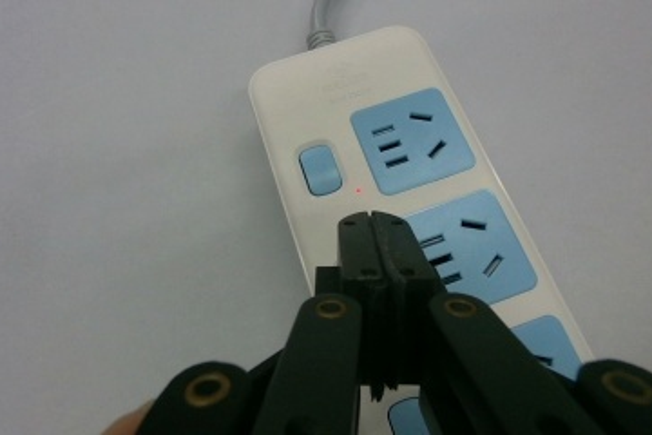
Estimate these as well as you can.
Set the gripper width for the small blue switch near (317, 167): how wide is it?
I'd say 1.1cm.
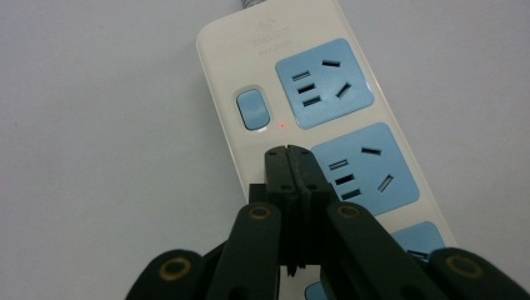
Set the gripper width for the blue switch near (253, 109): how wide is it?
I'd say 1.2cm.
